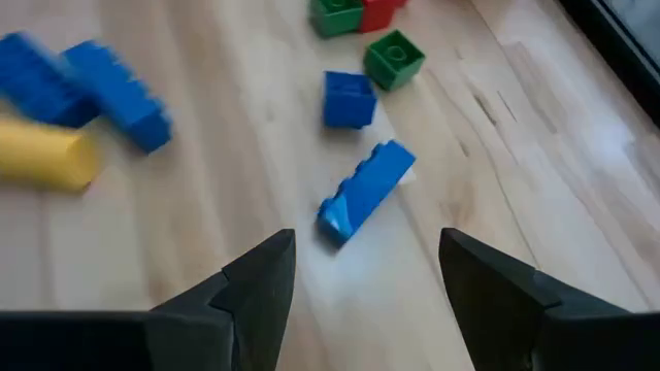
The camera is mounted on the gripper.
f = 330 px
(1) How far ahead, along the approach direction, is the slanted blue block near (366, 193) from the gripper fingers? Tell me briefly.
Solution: Something like 76 millimetres.
